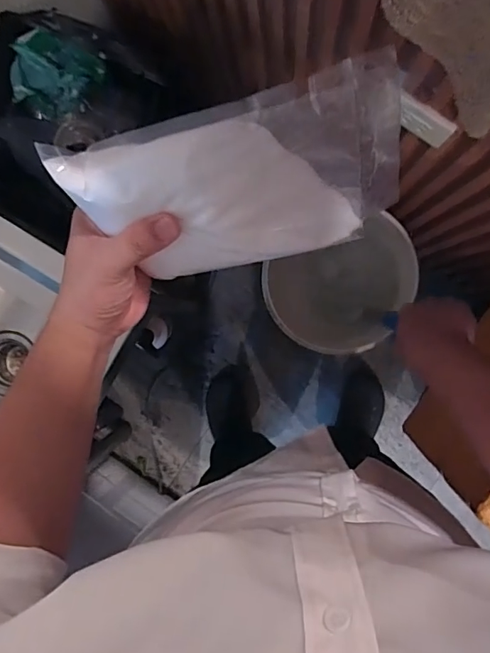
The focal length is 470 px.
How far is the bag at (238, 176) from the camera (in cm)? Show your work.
Opposite edges: (53, 181), (400, 87)
Physical size: about 25.2 cm
Size in pixels = sqrt((400 - 53)^2 + (181 - 87)^2) = 360 px
Depth = focal length * physical size / size in pixels = 470 * 25.2 / 360 = 32.9 cm
